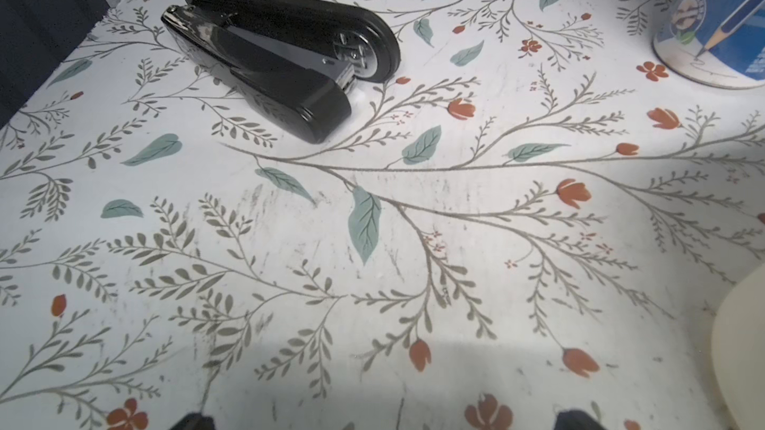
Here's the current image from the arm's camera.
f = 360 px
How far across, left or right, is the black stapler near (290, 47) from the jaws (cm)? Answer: 5.2 centimetres to the left
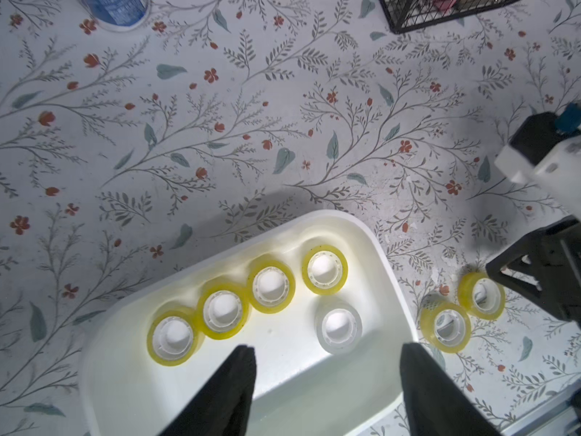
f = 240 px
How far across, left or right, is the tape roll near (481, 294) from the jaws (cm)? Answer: 18.4 centimetres to the right
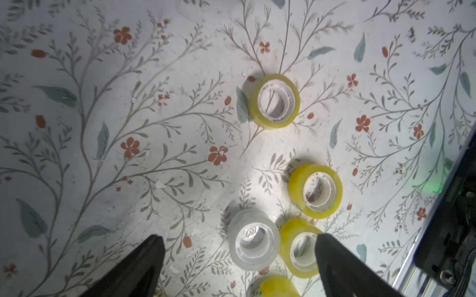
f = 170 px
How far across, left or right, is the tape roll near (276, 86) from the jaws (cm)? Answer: 3.7 centimetres to the right
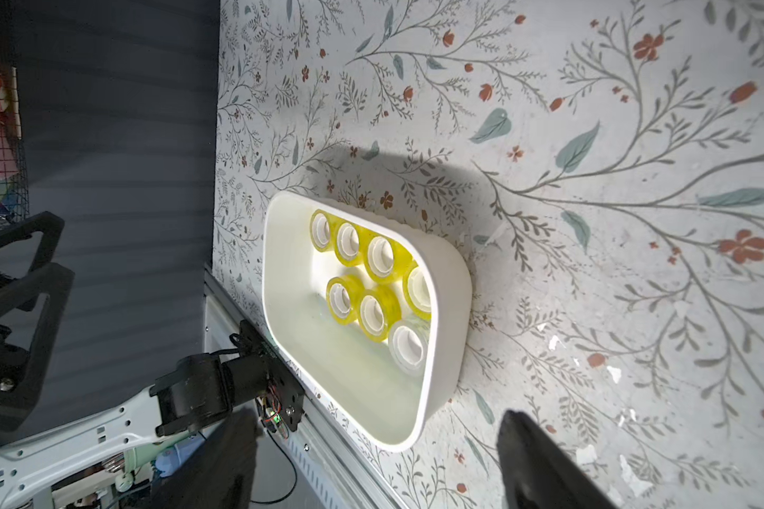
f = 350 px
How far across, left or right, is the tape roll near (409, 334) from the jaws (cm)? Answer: 2.3 centimetres to the right
